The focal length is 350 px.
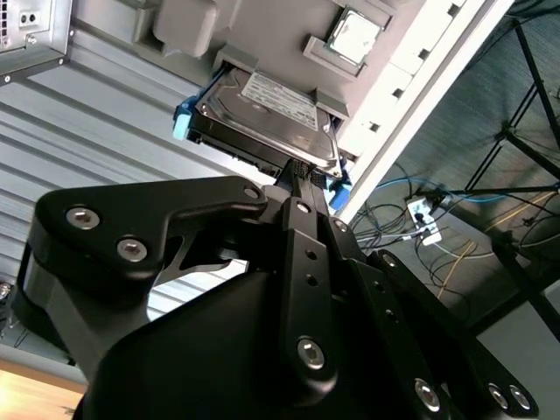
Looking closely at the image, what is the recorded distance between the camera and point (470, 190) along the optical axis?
3.706ft

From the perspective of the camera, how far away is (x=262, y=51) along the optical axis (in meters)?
0.32

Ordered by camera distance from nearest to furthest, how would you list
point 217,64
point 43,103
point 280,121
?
point 280,121 → point 217,64 → point 43,103

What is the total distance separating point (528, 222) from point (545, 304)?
0.38 meters

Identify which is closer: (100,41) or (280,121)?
(280,121)

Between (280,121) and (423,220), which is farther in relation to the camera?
(423,220)

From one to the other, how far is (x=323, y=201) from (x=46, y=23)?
1.038 ft

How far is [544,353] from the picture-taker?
4.464 ft

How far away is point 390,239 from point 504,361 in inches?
30.18

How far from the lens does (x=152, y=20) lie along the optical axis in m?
0.29

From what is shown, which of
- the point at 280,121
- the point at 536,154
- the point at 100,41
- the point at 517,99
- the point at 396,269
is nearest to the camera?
the point at 396,269

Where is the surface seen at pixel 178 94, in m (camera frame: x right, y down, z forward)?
(-0.101, -0.116, 0.349)

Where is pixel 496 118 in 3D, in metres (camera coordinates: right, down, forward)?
(0.731, -0.301, 1.149)

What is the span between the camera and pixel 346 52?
301 millimetres

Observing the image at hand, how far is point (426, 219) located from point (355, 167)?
1.08m

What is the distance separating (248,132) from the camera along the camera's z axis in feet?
0.68

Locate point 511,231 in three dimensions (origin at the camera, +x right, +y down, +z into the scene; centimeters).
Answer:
(92.4, 9.2, 136.1)

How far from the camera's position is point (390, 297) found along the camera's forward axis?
0.09 metres

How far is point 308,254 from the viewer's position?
0.318ft

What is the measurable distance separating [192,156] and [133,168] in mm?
73

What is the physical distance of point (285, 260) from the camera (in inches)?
3.54

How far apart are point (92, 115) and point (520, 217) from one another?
4.896 feet

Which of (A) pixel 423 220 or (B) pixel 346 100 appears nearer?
(B) pixel 346 100
